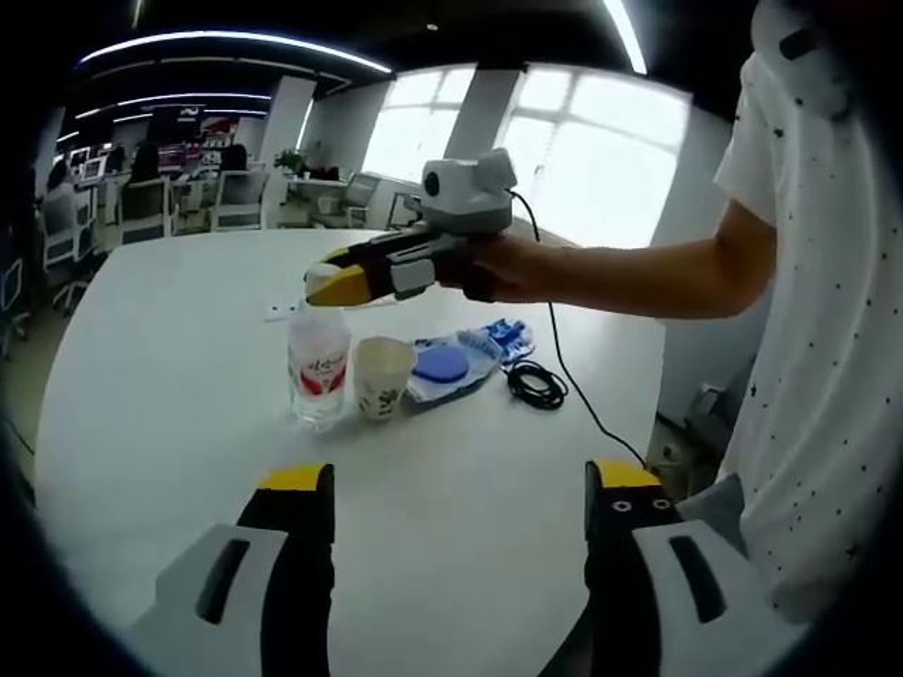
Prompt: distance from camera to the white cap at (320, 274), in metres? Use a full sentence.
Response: From the lens, the white cap at (320, 274) is about 0.209 m away.

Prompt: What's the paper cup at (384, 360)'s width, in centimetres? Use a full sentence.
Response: The breadth of the paper cup at (384, 360) is about 5.8 cm.

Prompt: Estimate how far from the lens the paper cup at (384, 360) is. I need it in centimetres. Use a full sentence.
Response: The range from the camera to the paper cup at (384, 360) is 31.8 cm.

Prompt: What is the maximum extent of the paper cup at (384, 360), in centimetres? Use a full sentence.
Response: Taking its longest dimension, the paper cup at (384, 360) measures about 9.5 cm.

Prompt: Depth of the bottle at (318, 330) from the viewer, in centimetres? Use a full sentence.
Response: The bottle at (318, 330) sits 23.1 cm from the camera.

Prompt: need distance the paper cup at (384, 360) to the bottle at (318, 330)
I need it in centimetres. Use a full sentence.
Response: The real-world distance between the paper cup at (384, 360) and the bottle at (318, 330) is approximately 10.0 cm.

